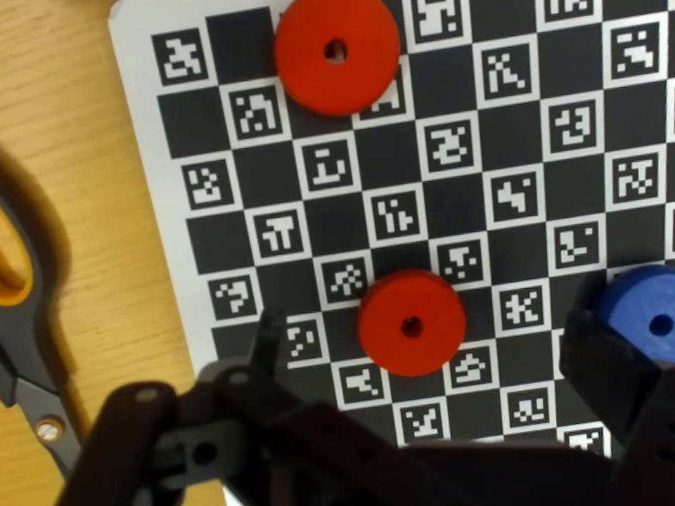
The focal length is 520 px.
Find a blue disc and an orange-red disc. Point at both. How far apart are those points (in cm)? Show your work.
Blue disc: pixel (664, 303), depth ≈ 17.2 cm
Orange-red disc: pixel (387, 313), depth ≈ 17.1 cm
Difference across the image ≈ 9.3 cm
Depth difference = 17.2 − 17.1 = 0.1 cm
Total distance = √(difference across the image² + depth difference²) = √(9.3² + 0.1²) = 9.3 cm
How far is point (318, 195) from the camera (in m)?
0.172
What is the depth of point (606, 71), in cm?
16.2
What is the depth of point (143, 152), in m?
0.168
